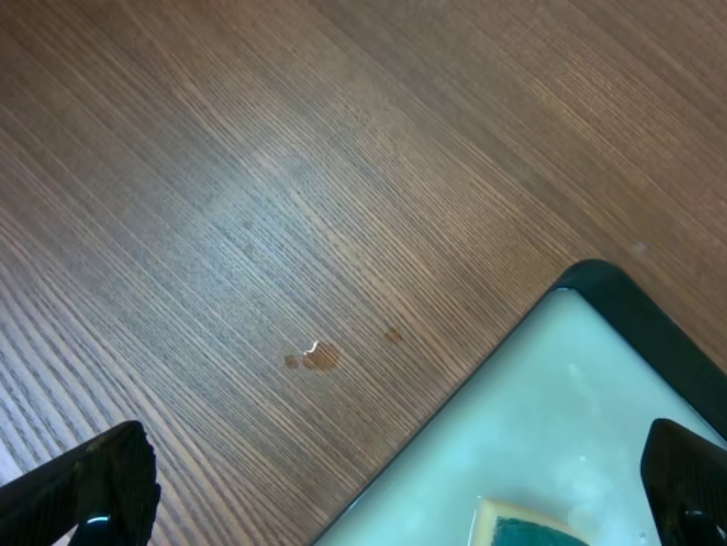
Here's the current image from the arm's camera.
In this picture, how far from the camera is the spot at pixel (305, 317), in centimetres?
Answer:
28.2 centimetres
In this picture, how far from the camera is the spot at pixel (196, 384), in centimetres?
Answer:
27.0 centimetres
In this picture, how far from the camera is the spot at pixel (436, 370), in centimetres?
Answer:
28.0 centimetres
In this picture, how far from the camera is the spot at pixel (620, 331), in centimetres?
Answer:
28.4 centimetres
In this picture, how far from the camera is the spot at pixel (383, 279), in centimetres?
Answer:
29.0 centimetres
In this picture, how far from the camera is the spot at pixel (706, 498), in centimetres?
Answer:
7.2 centimetres
